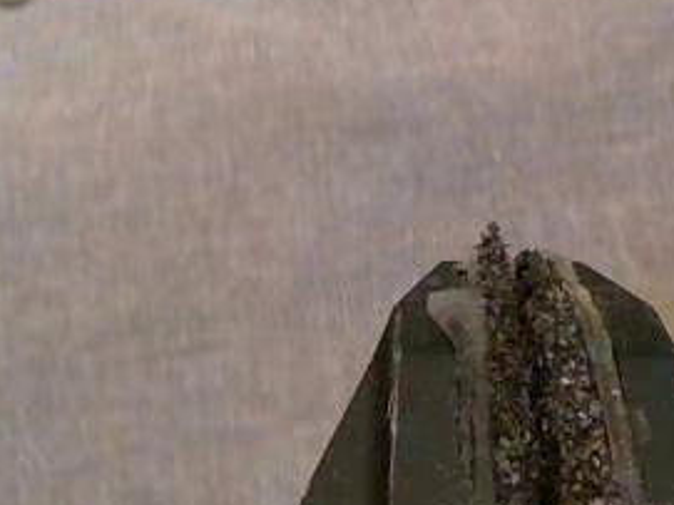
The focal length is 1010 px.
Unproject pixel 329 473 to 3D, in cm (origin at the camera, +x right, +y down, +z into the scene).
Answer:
(0.0, 1.7, 8.0)

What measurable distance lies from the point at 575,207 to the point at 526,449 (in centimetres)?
16.0

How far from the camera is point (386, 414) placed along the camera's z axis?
0.082 metres

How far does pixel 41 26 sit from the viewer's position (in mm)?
272

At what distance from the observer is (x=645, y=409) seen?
0.080 m

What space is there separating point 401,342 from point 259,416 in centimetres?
13.7

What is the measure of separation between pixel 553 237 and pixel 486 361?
0.150 metres

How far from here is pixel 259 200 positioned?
9.00 inches

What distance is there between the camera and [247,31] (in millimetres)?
248

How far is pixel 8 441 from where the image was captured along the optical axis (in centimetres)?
22.0

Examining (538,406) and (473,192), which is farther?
(473,192)

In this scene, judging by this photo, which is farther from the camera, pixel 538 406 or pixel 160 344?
pixel 160 344

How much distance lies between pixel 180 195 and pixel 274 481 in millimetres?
66

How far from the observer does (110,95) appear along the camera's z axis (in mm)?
242

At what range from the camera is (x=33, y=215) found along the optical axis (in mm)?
231

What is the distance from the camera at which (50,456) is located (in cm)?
22.0

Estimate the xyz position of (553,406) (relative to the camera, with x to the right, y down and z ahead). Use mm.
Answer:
(18, 12, 81)

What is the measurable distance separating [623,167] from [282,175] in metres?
0.081

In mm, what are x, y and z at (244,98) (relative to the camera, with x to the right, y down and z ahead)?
(-21, -36, 236)

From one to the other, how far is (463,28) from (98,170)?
0.305 ft
